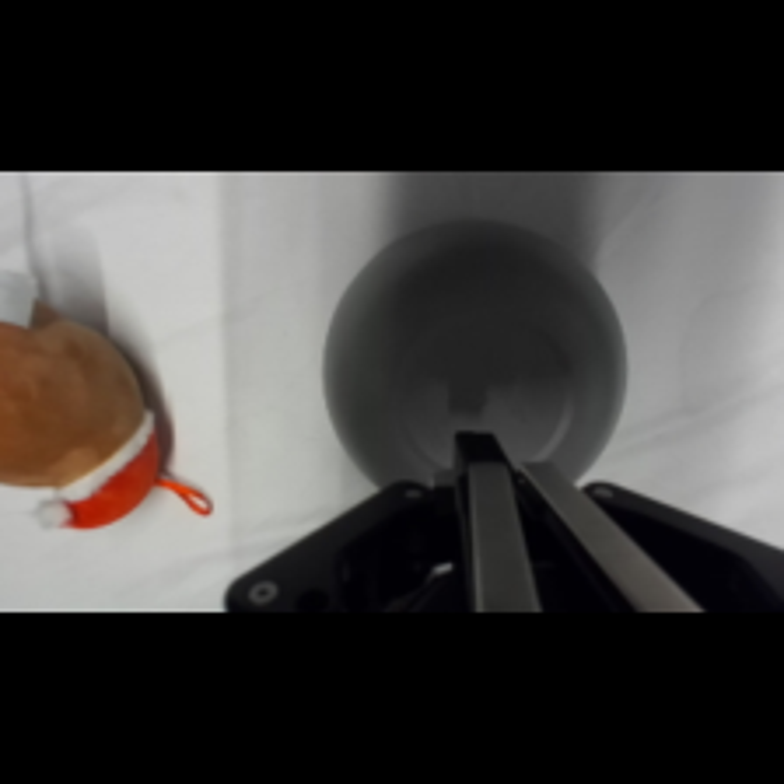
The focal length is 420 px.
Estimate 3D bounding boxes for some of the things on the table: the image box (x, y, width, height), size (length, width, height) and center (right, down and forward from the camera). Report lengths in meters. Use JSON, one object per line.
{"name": "gray bowl", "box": [326, 220, 300, 266], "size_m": [0.150, 0.125, 0.061], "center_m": [0.039, -0.021, 0.225]}

